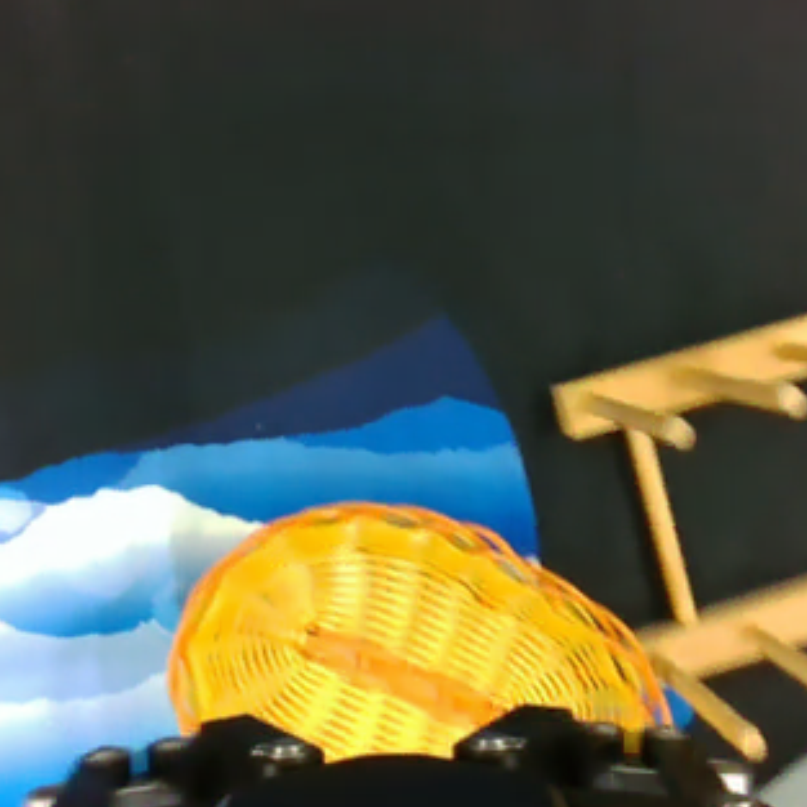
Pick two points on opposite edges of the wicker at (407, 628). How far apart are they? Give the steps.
Physical size ~ 18.2 cm
Edges: (177, 634), (621, 623)
Apparent size = sqrt((621 - 177)**2 + (634 - 623)**2) = 444 px
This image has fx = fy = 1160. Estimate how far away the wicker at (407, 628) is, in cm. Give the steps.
Depth = focal length * physical size / apparent size = 1160 * 18.2 / 444 = 47.5 cm
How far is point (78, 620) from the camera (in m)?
0.483
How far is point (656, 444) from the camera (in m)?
0.513
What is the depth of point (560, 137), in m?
0.496
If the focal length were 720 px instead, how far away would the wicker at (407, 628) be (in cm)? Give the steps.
Depth = focal length * physical size / apparent size = 720 * 18.2 / 444 = 29.5 cm
